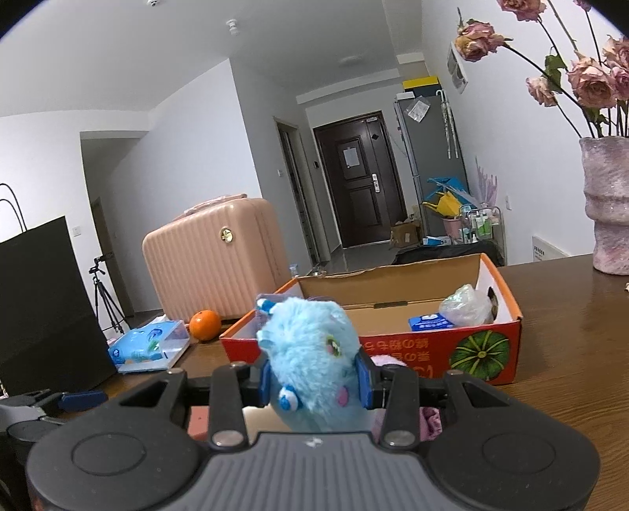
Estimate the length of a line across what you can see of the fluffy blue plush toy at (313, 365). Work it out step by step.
Actual span ≈ 3.3 cm
Opposite edges: (271, 371), (353, 360)
Apparent span = √((353 − 271)² + (371 − 360)²) = 83 px
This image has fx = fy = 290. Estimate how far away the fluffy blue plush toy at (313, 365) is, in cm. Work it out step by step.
Distance from the camera = focal length × actual span / apparent span = 290 × 3.3 / 83 = 11.5 cm
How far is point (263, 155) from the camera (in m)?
2.83
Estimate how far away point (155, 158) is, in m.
2.91
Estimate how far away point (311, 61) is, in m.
2.83
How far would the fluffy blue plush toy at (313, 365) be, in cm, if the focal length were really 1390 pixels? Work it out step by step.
Distance from the camera = focal length × actual span / apparent span = 1390 × 3.3 / 83 = 55.3 cm
